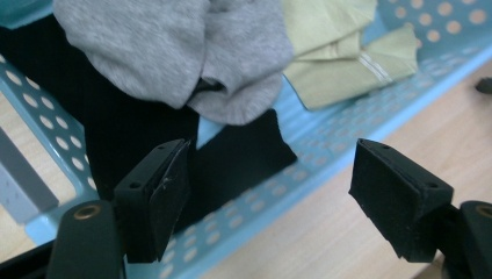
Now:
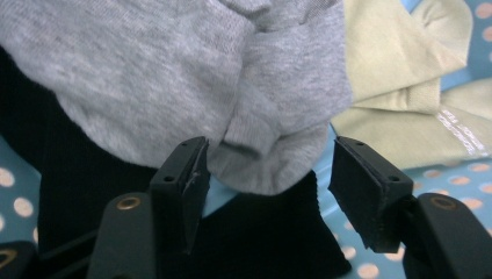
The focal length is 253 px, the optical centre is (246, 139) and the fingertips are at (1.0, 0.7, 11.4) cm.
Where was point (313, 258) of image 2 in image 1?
[274, 159]
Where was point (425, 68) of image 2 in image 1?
[344, 25]
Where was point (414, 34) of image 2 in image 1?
[335, 2]
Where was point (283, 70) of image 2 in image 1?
[238, 34]
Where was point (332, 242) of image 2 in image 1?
[286, 147]
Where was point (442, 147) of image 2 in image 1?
[362, 79]
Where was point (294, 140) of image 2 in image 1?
[254, 85]
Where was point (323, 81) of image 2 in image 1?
[269, 41]
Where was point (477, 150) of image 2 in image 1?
[384, 77]
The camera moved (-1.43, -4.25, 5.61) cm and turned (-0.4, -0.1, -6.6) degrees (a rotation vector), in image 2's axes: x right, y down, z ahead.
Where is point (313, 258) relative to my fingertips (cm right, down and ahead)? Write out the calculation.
Same point in image 1: (274, 159)
Lens distortion: small
Corrected for the turn = (274, 159) rotated by (0.4, 0.1, 6.6) degrees = (272, 160)
Disparity in y = 160 − 258 = -98 px
Pixels from centre = 160 − 139 = 21 px
Depth = (focal length × move down − pixels from centre × move ahead) ÷ disparity = (253 × (-4.25) − 21 × 5.61) ÷ (-98) = (-1075.25 − 117.81) ÷ (-98) = -1193.06 ÷ (-98) = 12.2 cm
Right of the camera = (x − centre x) × depth ÷ focal length = (313 − 246) × 12.2 ÷ 253 = 3.2 cm
Down from the camera = (y − centre y) × depth ÷ focal length = (258 − 139) × 12.2 ÷ 253 = 5.7 cm
Offset = (right, down, depth) − fingertips = (3.2, 5.7, 12.2) − (1.0, 0.7, 11.4) = (2.2, 5.0, 0.8) cm
Would closing now pinch that exact spot? no
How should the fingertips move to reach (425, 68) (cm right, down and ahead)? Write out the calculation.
Same point in image 1: (344, 25)
Lens distortion: small
Corrected for the turn = (344, 25) rotated by (0.4, 0.1, 6.6) degrees = (357, 35)
Disparity in x = 357 − 425 = -68 px
Pixels from centre = 357 − 246 = 111 px
Depth = (focal length × move right − pixels from centre × move ahead) ÷ disparity = (253 × (-1.43) − 111 × 5.61) ÷ (-68) = (-361.79 − 622.71) ÷ (-68) = -984.5 ÷ (-68) = 14.5 cm
Right of the camera ≈ 10.4 cm
Down from the camera ≈ -4.2 cm
Offset = (right, down, depth) − fingertips = (10.4, -4.2, 14.5) − (1.0, 0.7, 11.4) = (9.4, -4.9, 3.1) cm
Would closing now pinch that exact spot? no
